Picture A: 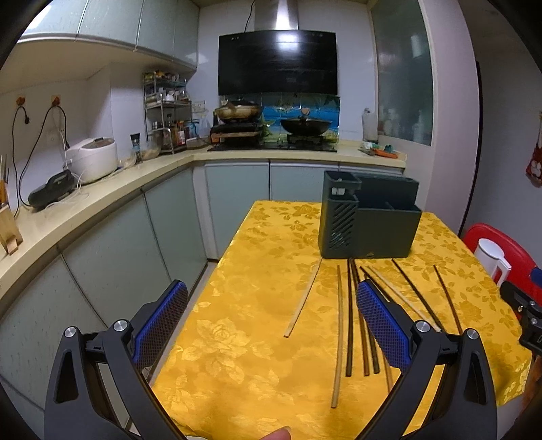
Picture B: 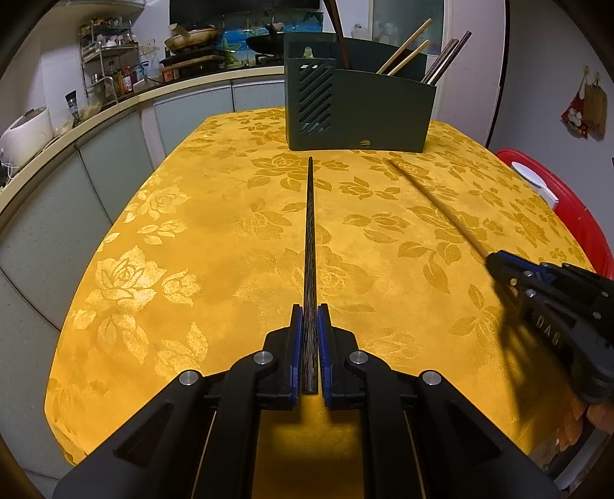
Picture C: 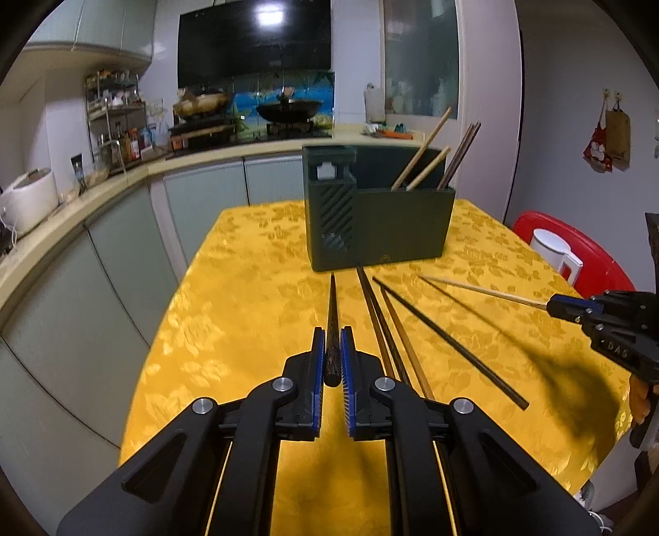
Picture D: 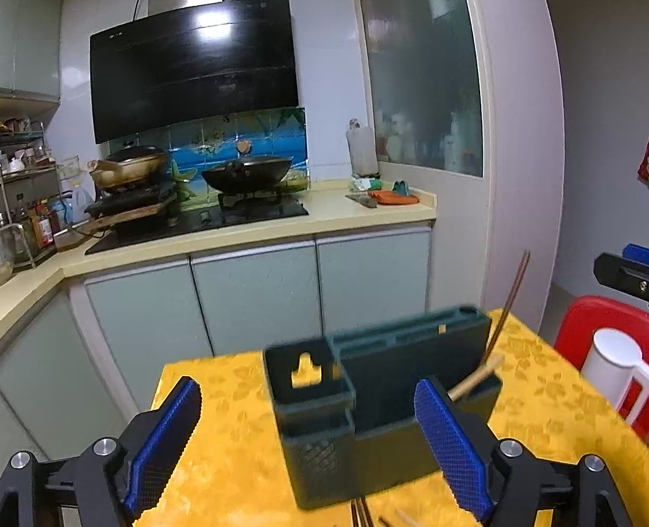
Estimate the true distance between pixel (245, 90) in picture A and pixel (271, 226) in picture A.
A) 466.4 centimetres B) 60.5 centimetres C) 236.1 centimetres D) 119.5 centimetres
D) 119.5 centimetres
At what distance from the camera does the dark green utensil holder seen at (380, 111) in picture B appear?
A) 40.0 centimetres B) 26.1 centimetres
B) 26.1 centimetres
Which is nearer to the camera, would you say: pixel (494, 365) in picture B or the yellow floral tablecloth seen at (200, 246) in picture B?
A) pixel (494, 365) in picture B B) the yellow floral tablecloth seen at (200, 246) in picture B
A) pixel (494, 365) in picture B
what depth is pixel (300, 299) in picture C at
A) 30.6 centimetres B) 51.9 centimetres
A) 30.6 centimetres
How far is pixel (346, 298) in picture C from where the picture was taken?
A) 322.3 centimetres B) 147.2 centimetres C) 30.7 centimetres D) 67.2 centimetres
C) 30.7 centimetres
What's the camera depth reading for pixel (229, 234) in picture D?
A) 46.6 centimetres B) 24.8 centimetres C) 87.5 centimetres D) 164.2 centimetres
C) 87.5 centimetres
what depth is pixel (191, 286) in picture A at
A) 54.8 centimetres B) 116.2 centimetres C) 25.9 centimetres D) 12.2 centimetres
B) 116.2 centimetres
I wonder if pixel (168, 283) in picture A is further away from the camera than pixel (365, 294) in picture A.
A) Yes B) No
A) Yes
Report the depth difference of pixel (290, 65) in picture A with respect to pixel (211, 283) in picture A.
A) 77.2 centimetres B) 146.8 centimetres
A) 77.2 centimetres
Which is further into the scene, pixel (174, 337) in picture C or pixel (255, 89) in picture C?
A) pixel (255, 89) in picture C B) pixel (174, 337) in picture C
A) pixel (255, 89) in picture C
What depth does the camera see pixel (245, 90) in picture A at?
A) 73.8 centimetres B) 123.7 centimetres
B) 123.7 centimetres
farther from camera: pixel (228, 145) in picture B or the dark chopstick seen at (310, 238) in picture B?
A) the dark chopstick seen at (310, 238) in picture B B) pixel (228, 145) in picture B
B) pixel (228, 145) in picture B
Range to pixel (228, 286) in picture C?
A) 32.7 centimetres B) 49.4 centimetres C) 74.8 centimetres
A) 32.7 centimetres
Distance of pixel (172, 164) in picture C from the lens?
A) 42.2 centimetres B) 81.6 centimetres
B) 81.6 centimetres
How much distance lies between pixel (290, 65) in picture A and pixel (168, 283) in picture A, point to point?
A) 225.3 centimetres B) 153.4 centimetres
B) 153.4 centimetres
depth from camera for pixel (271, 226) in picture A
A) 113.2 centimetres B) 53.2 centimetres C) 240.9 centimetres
B) 53.2 centimetres
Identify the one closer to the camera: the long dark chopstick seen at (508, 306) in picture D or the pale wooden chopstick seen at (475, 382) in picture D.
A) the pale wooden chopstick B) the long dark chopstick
A) the pale wooden chopstick
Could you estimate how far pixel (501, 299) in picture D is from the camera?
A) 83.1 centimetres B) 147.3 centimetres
A) 83.1 centimetres
